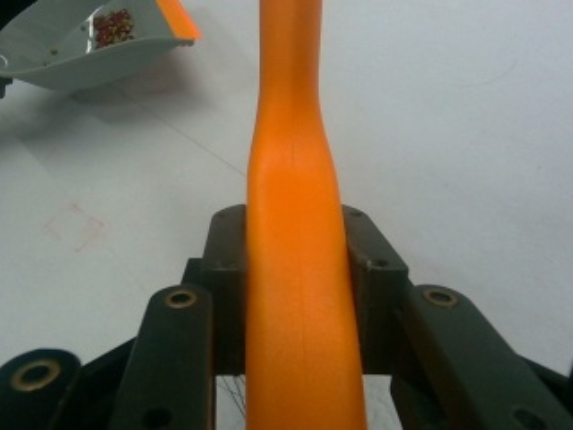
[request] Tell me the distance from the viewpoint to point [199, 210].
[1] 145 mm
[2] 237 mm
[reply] 2
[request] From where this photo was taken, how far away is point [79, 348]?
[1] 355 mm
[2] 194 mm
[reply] 2
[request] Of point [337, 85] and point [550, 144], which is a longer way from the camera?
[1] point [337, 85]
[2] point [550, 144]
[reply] 1
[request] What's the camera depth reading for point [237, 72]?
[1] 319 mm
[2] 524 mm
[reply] 1
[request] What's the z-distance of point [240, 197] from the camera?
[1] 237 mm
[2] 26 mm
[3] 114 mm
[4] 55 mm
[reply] 1
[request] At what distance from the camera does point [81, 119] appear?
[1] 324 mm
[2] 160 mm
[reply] 1
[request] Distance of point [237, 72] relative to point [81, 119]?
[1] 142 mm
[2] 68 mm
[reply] 1
